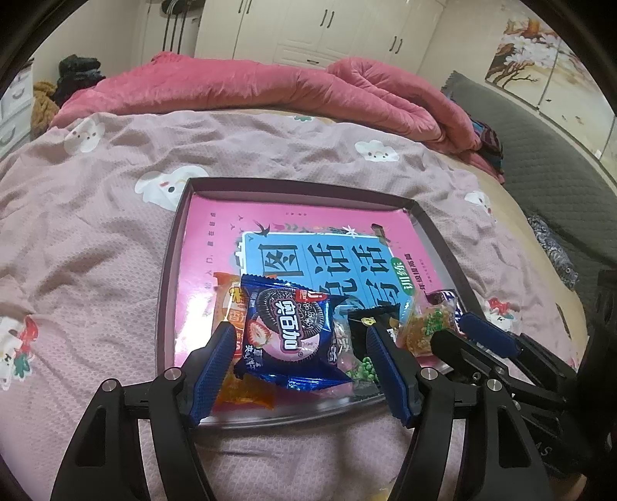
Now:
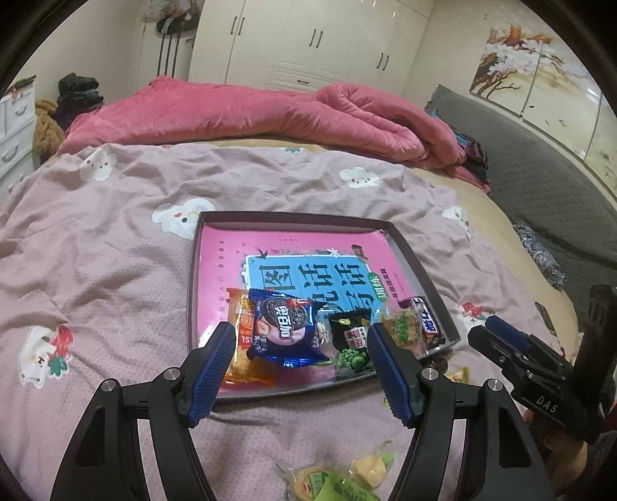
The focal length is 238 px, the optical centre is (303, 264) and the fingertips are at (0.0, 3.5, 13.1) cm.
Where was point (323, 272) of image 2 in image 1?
[339, 254]
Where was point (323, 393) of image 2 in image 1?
[337, 418]
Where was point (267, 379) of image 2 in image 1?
[264, 400]
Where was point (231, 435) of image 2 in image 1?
[215, 469]
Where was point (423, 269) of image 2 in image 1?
[453, 257]
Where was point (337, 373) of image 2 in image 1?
[356, 389]
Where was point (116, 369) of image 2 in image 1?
[78, 373]
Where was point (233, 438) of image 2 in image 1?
[218, 472]
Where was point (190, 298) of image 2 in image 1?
[166, 284]
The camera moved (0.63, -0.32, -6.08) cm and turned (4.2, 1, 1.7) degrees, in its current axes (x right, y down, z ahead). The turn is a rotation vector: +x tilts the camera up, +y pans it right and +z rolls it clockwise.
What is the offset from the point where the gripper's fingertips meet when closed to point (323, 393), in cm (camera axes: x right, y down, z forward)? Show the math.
Match in image 1: (337, 418)
Lens distortion: too large to triangulate
Depth by eye ~ 19.6 cm
Right of the camera ~ 1.8 cm
Down from the camera ~ 11.9 cm
From the fingertips = (right, down, depth) - fingertips = (1.8, 11.9, 19.6) - (0.0, 3.5, 13.1) = (1.8, 8.4, 6.5) cm
Between the fingers? no
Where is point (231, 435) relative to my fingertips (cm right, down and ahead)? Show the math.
Match in image 1: (215, 469)
Lens distortion: too large to triangulate
Depth by eye ~ 14.9 cm
Right of the camera ~ -5.9 cm
Down from the camera ~ 13.8 cm
From the fingertips = (right, down, depth) - fingertips = (-5.9, 13.8, 14.9) - (0.0, 3.5, 13.1) = (-5.9, 10.3, 1.8) cm
Between the fingers? no
